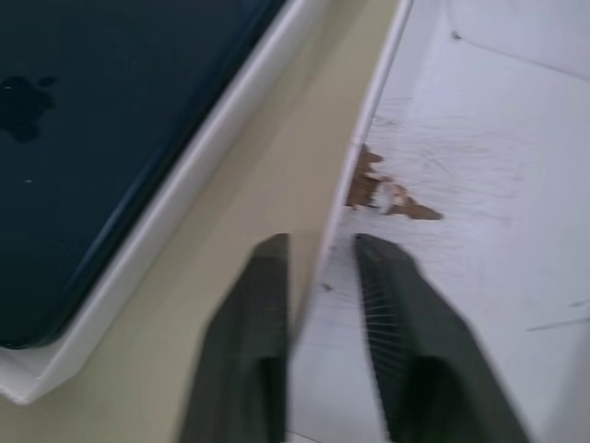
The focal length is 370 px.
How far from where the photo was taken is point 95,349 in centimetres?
10.9

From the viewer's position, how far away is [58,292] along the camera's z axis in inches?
3.53

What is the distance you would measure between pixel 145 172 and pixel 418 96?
0.094 m

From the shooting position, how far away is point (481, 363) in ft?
0.205

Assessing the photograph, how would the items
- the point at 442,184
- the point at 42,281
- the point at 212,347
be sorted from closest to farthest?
the point at 212,347
the point at 42,281
the point at 442,184

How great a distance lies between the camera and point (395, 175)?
4.84 inches

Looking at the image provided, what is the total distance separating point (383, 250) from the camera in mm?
87

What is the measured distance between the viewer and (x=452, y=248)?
4.71 inches

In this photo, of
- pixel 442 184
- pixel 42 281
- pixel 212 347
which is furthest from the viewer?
pixel 442 184

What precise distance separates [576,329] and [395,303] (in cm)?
8.6

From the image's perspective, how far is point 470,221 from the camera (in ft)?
0.398

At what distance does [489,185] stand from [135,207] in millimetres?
112

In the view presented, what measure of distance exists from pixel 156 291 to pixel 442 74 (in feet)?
0.400

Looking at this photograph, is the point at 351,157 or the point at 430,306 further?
the point at 351,157

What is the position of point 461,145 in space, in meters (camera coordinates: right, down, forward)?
(0.059, -0.026, 0.125)

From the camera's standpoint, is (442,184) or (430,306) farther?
(442,184)

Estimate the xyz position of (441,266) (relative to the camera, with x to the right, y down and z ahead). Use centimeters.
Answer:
(4.9, 1.5, 11.8)

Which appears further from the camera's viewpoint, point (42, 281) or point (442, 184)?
point (442, 184)

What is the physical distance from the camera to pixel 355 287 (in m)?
0.105

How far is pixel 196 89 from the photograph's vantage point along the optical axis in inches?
3.81

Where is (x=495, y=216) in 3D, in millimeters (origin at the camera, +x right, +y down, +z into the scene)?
(69, -2, 122)

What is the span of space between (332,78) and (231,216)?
0.059 metres
